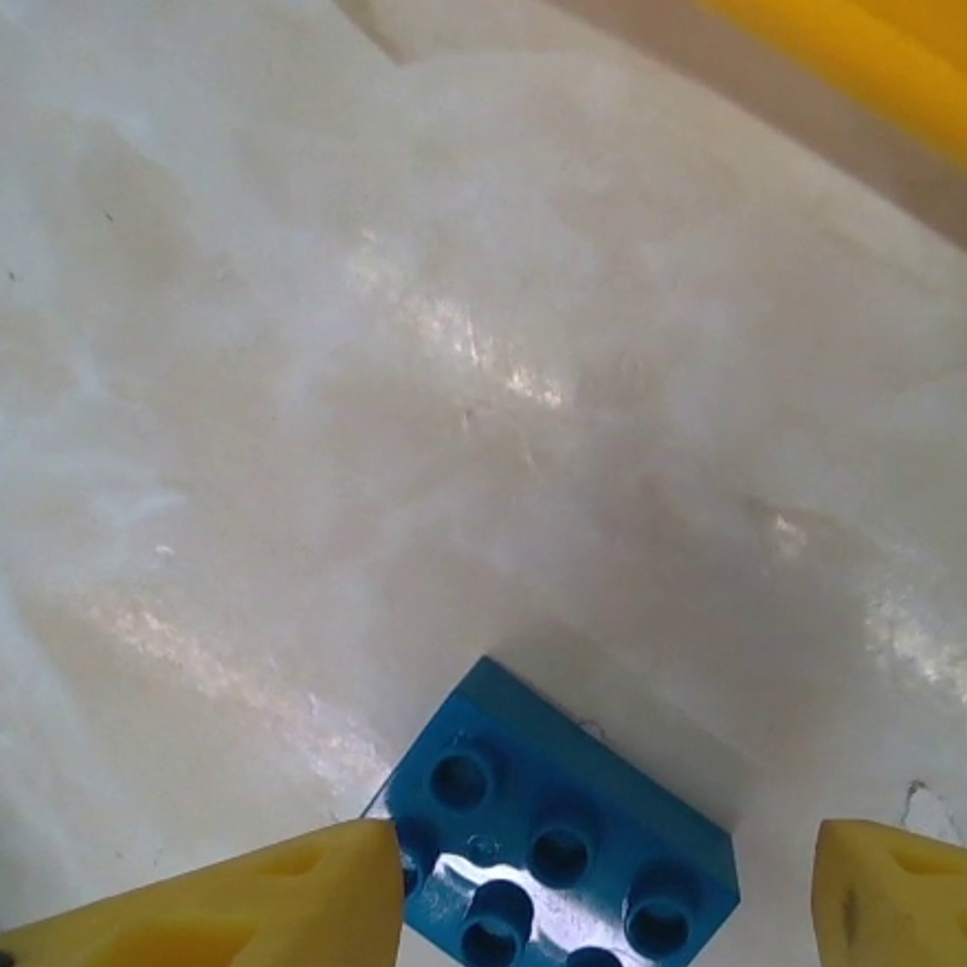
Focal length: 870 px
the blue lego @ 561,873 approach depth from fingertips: 0.6 in
